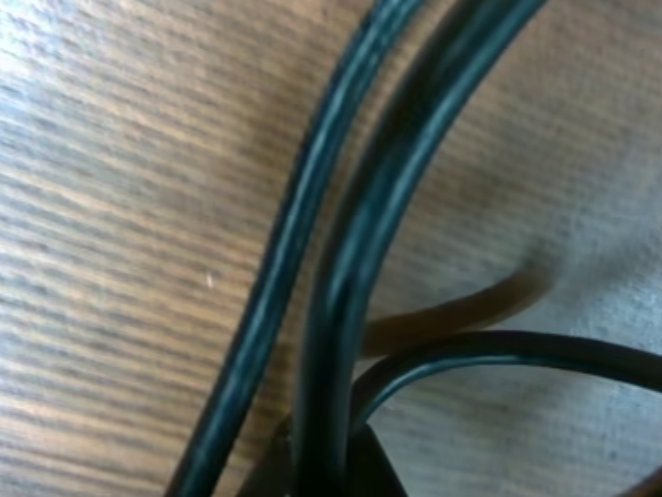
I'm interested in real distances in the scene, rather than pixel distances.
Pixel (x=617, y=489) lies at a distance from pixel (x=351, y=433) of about 7.1cm.
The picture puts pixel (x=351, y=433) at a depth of 8.6cm.
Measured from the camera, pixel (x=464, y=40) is 7.3cm away.
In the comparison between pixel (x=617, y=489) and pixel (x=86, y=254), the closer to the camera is pixel (x=86, y=254).
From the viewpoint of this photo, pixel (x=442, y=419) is 10.6cm away.
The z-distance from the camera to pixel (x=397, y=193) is 7.4cm.
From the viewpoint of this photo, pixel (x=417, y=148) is 7.4cm away.
